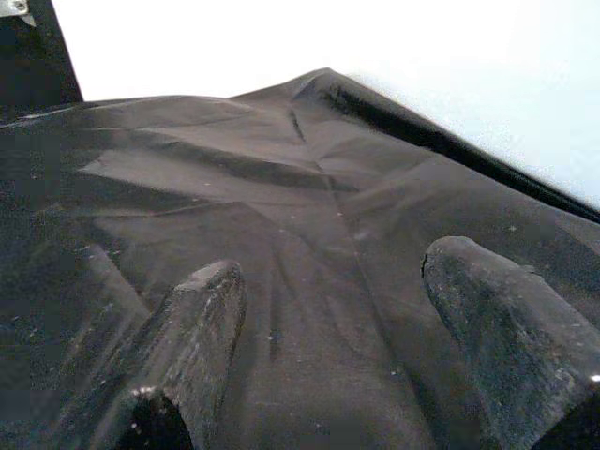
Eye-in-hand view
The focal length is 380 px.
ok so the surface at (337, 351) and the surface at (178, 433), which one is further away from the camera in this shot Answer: surface at (337, 351)
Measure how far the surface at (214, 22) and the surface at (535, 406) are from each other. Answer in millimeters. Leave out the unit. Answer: 545
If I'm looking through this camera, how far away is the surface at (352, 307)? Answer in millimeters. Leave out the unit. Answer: 156
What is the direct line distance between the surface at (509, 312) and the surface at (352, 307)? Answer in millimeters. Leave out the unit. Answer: 93
